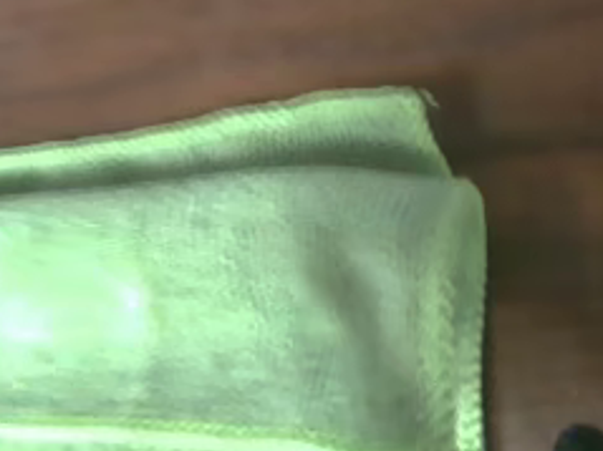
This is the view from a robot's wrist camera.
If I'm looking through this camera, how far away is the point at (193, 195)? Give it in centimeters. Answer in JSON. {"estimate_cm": 17.0}
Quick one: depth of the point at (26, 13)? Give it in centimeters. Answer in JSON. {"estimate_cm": 21.8}
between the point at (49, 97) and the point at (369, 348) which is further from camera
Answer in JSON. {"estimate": "point at (49, 97)"}
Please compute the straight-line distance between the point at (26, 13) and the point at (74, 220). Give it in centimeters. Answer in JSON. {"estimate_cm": 7.4}
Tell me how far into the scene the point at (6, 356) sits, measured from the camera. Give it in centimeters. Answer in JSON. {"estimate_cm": 18.8}
